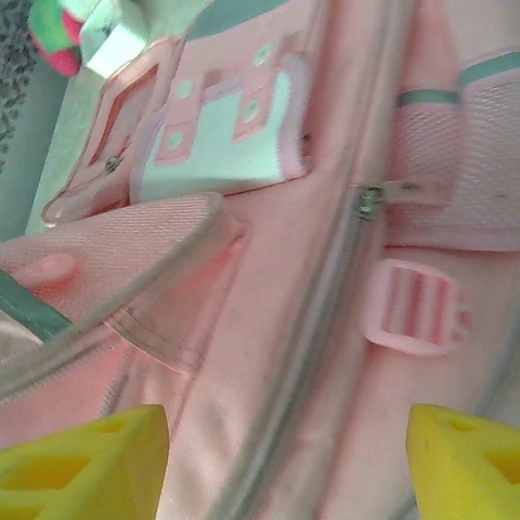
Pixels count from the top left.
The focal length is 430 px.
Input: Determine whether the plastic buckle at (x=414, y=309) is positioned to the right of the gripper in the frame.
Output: Yep.
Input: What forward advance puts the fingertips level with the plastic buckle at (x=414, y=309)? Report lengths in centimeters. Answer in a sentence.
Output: The fingertips would come level with the plastic buckle at (x=414, y=309) after a forward move of 6.5 cm.
